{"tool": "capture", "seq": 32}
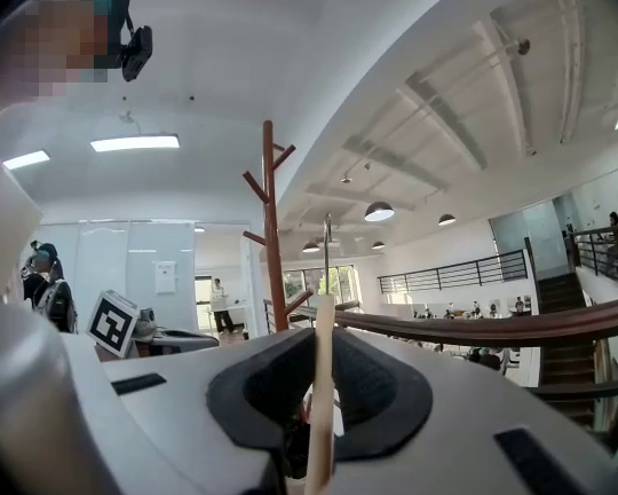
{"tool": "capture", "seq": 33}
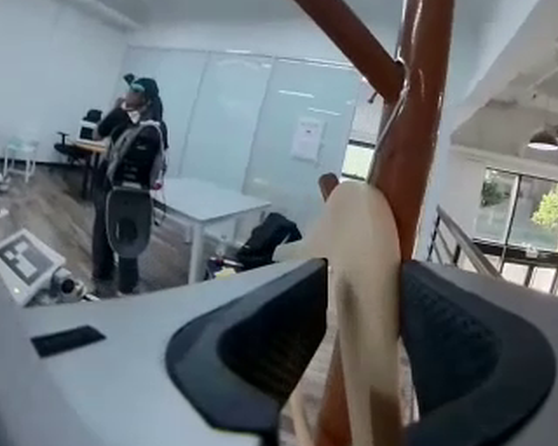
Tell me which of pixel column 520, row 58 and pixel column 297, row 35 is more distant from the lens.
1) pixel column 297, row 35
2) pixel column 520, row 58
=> 1
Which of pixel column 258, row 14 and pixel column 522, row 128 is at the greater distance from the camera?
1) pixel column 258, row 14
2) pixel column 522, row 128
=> 2
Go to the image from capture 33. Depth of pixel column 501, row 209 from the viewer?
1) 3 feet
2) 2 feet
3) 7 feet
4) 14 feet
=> 4
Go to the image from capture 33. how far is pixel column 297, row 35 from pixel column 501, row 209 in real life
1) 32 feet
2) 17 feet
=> 2
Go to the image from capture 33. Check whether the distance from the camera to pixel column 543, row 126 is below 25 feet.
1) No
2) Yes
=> 2
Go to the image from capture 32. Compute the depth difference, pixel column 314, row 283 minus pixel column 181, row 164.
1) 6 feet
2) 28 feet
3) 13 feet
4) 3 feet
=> 3
